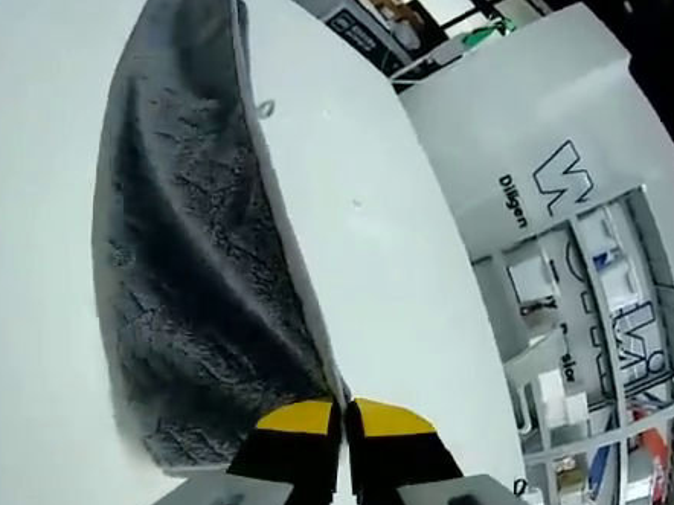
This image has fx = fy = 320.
### How far back from the lens is the spot at (534, 269) in meters? Return JSON.
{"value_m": 1.74}

### The spot at (581, 443) vs the spot at (564, 231): is the first one nearer the camera? Return JSON.
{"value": true}

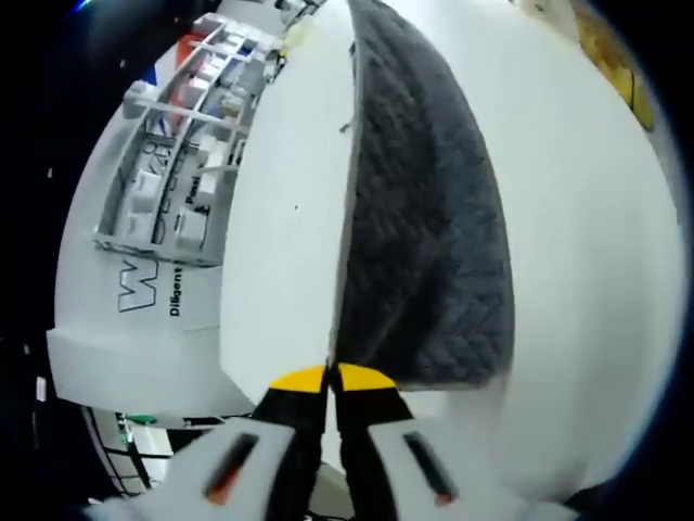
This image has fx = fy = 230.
### How far back from the lens is the spot at (163, 343) in meters? Return JSON.
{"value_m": 1.66}

### The spot at (427, 88) vs the spot at (476, 368): is the first one nearer the camera? Return JSON.
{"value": false}

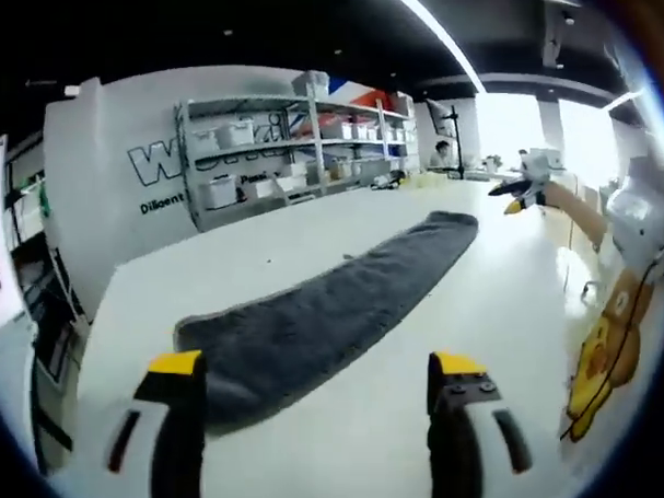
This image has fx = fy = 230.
### How far back from the lens is the white table at pixel (497, 316) in meters? Return JSON.
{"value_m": 0.25}

### The spot at (211, 118) vs the grey towel at pixel (322, 311): is the first one nearer the camera? Return JSON.
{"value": false}

